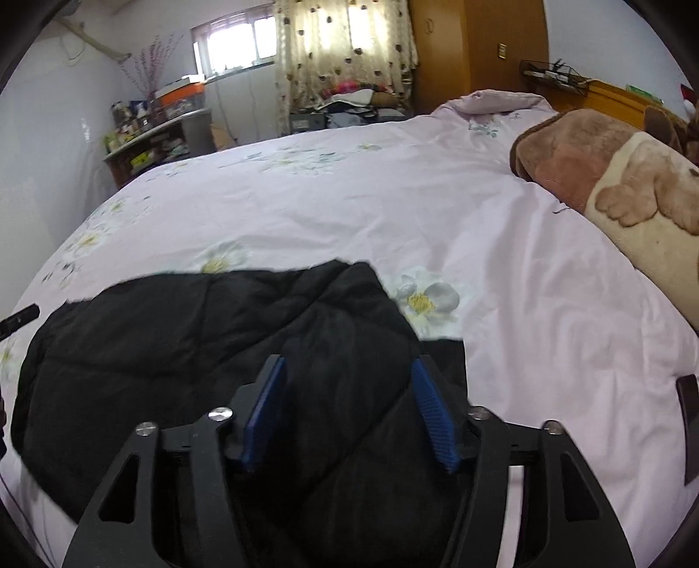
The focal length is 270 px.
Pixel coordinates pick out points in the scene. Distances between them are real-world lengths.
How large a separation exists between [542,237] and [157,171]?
128.8 centimetres

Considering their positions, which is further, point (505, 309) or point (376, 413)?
point (505, 309)

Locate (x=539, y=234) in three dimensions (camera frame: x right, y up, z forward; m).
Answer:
(0.280, 0.085, 0.311)

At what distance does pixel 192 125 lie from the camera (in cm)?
118.9

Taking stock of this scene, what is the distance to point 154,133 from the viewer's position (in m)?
1.13

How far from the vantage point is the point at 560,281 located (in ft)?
0.82

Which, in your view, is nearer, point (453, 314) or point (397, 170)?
point (453, 314)

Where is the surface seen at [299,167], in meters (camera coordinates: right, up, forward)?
(-0.114, 0.300, 0.586)

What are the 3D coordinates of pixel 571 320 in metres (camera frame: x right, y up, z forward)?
(0.240, -0.029, 0.212)

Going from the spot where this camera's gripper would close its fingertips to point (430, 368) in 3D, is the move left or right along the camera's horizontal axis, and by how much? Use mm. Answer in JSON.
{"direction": "right", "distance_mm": 33}

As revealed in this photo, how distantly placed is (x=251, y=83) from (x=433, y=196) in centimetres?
175.1

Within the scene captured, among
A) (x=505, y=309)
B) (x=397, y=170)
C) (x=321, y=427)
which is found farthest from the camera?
(x=397, y=170)

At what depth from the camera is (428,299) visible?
0.26 metres

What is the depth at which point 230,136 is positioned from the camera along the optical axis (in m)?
1.54

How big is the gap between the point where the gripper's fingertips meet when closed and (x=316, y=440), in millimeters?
40

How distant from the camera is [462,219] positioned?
35.9 cm

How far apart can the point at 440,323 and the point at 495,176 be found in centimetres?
43.9

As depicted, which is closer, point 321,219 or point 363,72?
point 321,219

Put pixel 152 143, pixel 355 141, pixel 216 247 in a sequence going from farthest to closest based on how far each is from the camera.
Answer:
pixel 152 143 > pixel 355 141 > pixel 216 247

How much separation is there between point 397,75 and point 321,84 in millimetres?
501

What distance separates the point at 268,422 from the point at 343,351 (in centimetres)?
6.4

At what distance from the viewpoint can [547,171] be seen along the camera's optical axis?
0.41m

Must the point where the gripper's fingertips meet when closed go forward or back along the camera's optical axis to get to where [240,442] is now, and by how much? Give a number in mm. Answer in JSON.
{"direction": "back", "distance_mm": 65}

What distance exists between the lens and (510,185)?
0.43 m

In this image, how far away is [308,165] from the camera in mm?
591

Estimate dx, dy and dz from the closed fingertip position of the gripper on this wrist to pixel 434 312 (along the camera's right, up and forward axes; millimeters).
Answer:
(83, 18, 118)

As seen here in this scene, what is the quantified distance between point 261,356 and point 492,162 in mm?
702
